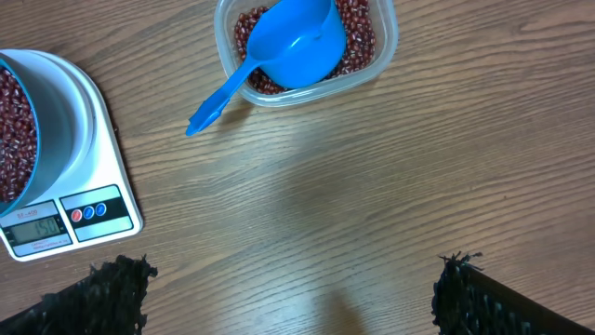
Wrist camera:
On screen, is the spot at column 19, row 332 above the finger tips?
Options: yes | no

no

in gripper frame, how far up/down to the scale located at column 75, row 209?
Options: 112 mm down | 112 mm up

112 mm down

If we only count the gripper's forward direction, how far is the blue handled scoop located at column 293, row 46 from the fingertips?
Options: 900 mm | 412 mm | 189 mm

189 mm

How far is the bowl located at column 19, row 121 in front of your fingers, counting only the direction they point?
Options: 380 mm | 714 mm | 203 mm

203 mm

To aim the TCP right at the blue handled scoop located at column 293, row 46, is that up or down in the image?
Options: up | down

up

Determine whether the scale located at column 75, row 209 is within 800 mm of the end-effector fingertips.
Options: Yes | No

Yes

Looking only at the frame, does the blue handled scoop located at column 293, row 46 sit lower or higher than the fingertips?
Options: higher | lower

higher

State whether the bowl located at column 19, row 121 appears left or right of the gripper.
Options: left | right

left

